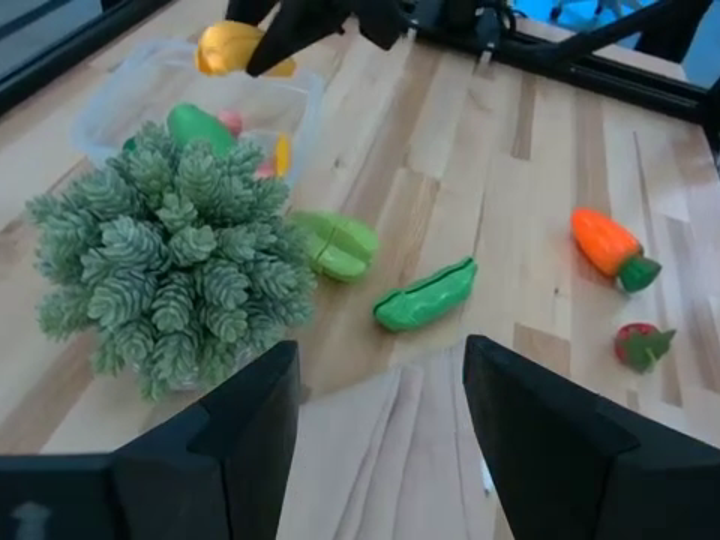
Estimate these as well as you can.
**In the real world, how wide is the pepper near (411, 306) in mm? Leave out the unit.**
31

**What depth would a depth sensor at the camera report for the strawberry near (641, 344) in mm? Leave out the unit.**
365

**how far apart the strawberry near (641, 344) and the pepper near (411, 306)
(Unit: mm) Leave out the unit.**
180

